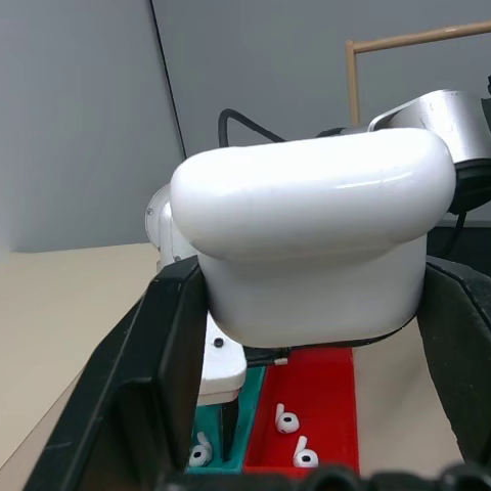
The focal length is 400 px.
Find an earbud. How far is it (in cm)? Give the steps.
Position in the image: (306, 457)
Edges: (305, 437), (305, 466)
Size in pixels = 466 - 437 = 29 px
True size ≈ 2.0 cm
Distance = focal length × true size / size in pixels = 400 × 2.0 / 29 = 27.6 cm
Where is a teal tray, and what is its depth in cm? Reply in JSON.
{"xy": [206, 419], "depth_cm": 28.9}
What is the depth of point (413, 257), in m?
0.084
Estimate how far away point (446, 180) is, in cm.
7.2
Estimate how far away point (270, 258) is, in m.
0.078
